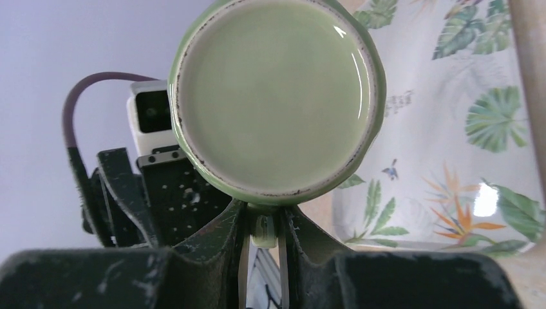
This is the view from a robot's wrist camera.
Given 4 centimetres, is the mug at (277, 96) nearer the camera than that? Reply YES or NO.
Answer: NO
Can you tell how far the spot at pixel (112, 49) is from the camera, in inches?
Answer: roughly 23.5 inches
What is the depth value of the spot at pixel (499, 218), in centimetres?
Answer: roughly 27.6 centimetres
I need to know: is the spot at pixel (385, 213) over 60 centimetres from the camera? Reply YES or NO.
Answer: NO
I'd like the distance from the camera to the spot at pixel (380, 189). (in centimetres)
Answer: roughly 42.5 centimetres
